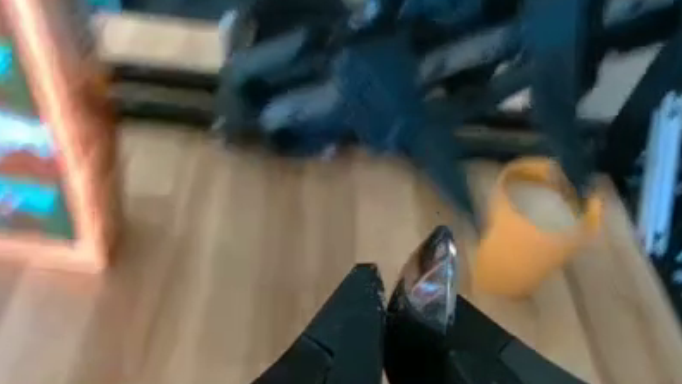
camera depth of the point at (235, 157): 21 in
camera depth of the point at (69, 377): 15 in
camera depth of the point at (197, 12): 81 in
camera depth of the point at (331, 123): 10 in
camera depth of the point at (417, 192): 21 in
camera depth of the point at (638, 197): 23 in
